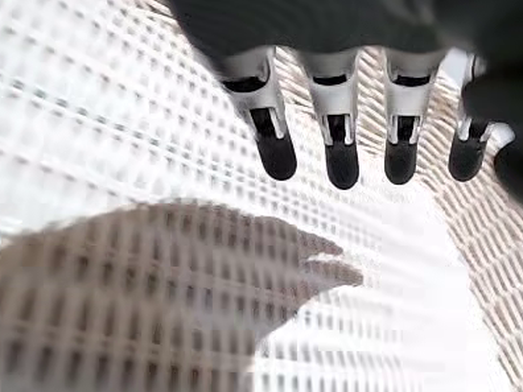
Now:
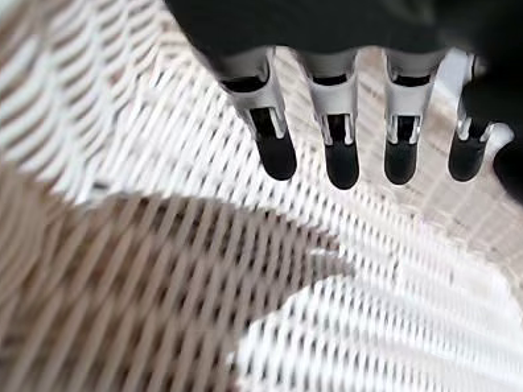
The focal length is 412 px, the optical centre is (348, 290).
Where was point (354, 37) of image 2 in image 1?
on the gripper
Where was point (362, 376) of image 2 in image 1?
[264, 264]
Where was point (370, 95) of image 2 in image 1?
out of view
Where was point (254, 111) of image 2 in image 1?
on the gripper
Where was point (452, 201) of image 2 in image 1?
[366, 102]
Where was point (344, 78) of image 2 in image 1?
on the gripper
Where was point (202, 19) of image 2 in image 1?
on the gripper
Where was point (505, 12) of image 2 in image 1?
on the gripper
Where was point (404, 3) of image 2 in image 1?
on the gripper
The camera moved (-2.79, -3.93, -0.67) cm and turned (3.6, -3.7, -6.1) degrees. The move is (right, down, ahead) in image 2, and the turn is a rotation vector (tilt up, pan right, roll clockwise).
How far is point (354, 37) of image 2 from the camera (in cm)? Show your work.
In image 1: it moves with the camera, so can't triangulate
Estimated depth ≈ 7.1 cm
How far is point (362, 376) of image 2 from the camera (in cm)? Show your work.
In image 1: (264, 264)
Lens distortion: small
Without the rotation = (264, 264) rotated by (-3.6, 3.7, 6.1) degrees = (293, 283)
Disparity in y = 283 - 376 = -93 px
Pixels from centre = 283 - 290 = -7 px
Depth = (focal length × move down - pixels from centre × move ahead) / disparity = (412 × (-3.93) - (-7) × (-0.67)) / (-93) = (-1619.16 - 4.69) / (-93) = -1623.85 / (-93) = 17.5 cm
